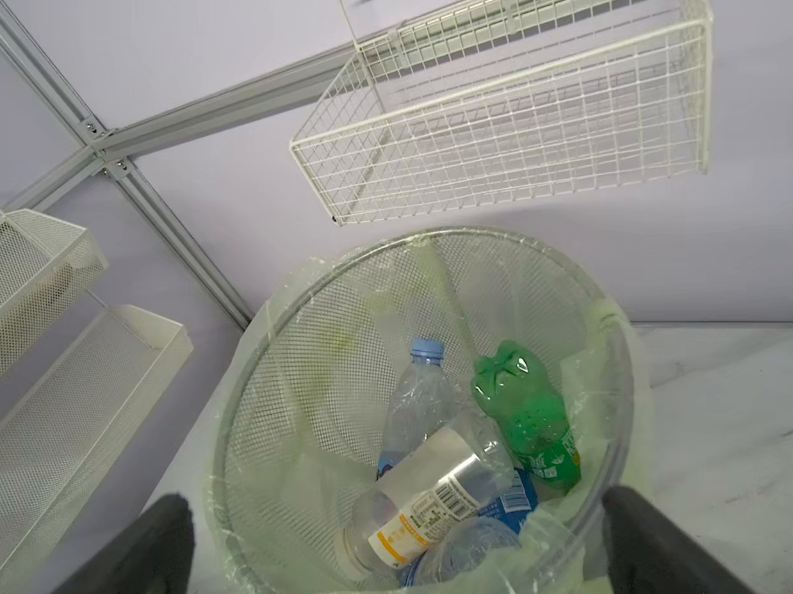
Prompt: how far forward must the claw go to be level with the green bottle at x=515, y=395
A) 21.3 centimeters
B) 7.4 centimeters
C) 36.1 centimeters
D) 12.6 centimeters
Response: A)

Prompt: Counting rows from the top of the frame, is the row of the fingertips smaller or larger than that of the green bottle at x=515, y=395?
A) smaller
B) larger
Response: B)

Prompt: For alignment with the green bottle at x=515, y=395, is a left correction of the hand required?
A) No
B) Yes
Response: A)

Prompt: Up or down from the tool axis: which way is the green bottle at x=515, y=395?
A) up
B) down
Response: B)

